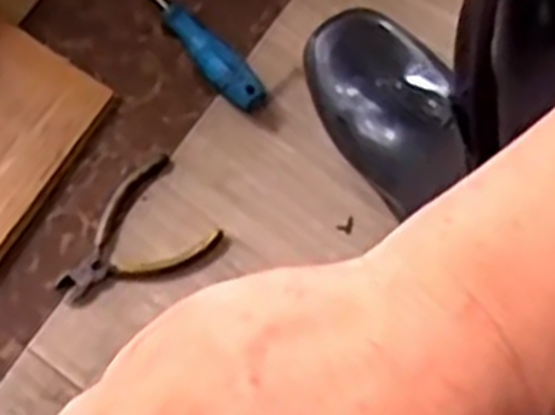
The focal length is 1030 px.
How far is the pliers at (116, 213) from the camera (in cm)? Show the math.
Edge pixels: (53, 287), (222, 232)
Physical size across the line of sight ≈ 12.5 cm
Size in the image = √((222 − 53)² + (287 − 232)²) = 178 px
Distance from the camera = focal length × physical size / size in the image = 1030 × 12.5 / 178 = 72.3 cm
